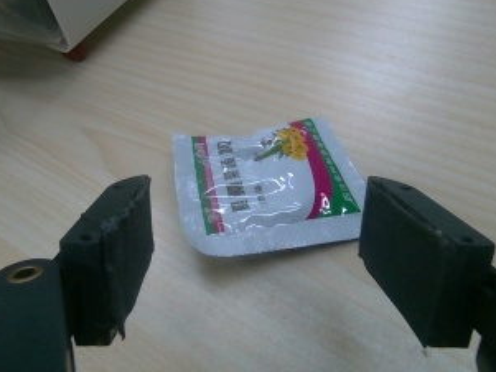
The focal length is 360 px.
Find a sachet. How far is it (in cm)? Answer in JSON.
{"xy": [269, 188], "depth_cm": 15.3}
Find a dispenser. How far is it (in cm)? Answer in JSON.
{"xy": [51, 9], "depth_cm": 19.6}
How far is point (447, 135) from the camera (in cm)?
17.2
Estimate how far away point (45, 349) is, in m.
0.05
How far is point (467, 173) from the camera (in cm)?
15.9
